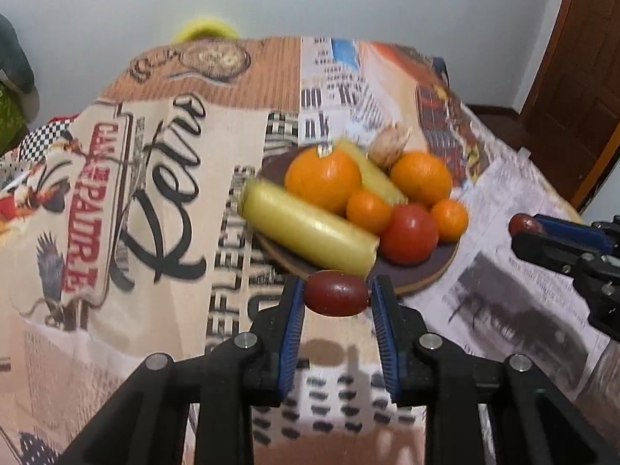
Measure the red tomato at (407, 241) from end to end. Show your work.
Physical size ≈ 4.9 cm
Endpoints: (399, 264), (422, 206)
Size in pixels = √((422 − 399)² + (264 − 206)²) = 62 px
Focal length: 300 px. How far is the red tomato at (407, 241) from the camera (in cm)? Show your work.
Depth = focal length × physical size ÷ size in pixels = 300 × 4.9 ÷ 62 = 23.7 cm
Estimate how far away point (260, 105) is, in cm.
40.0
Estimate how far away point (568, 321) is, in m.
0.214
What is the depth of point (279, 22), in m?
1.089
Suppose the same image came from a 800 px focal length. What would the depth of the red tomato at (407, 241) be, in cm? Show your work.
Depth = focal length × physical size ÷ size in pixels = 800 × 4.9 ÷ 62 = 63.2 cm
